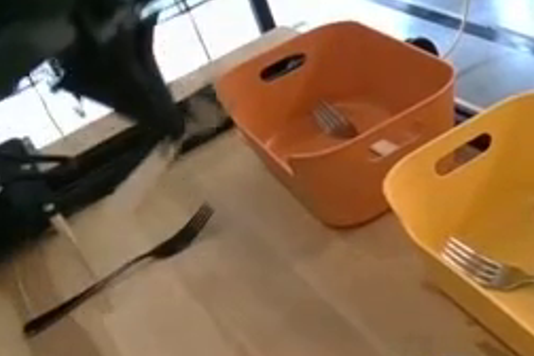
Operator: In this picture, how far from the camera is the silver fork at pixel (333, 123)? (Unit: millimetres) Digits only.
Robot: 632
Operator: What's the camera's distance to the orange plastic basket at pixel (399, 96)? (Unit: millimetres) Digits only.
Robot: 596
